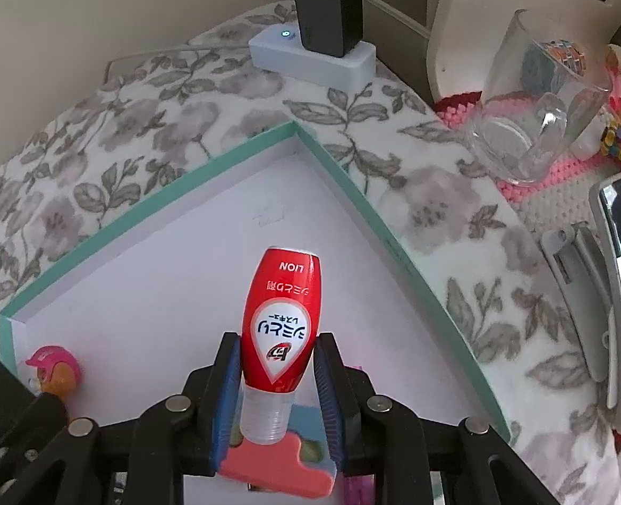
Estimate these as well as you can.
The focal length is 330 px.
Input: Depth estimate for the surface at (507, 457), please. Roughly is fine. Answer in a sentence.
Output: The depth of the surface at (507, 457) is 5 cm.
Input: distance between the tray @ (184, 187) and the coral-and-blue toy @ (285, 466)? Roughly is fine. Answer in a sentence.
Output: From the tray @ (184, 187) to the coral-and-blue toy @ (285, 466) it is 18 cm.
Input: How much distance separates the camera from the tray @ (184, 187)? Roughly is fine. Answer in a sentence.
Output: The z-distance from the camera to the tray @ (184, 187) is 20 cm.
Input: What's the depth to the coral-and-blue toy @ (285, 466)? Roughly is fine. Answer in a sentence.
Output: The range from the camera to the coral-and-blue toy @ (285, 466) is 12 cm.
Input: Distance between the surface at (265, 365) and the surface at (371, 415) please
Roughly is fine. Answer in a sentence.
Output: Measured in 3D, the distance from the surface at (265, 365) to the surface at (371, 415) is 5 cm.
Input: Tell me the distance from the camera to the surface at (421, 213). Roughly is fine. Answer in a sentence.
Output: Measured from the camera, the surface at (421, 213) is 20 cm away.
